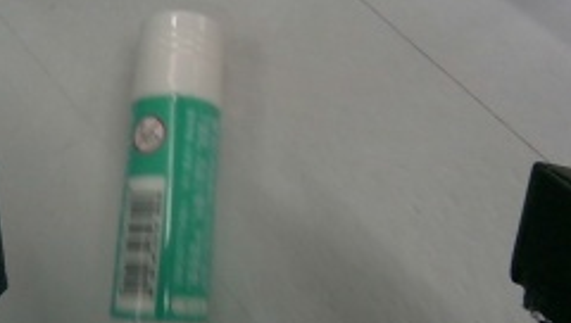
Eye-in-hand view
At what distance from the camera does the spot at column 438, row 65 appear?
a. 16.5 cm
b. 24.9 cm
a
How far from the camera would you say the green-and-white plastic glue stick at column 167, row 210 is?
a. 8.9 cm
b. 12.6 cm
b
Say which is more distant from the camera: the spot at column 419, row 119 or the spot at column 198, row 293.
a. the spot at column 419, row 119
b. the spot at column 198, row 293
a
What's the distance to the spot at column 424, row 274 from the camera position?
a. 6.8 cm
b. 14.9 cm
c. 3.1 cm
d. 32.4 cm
b
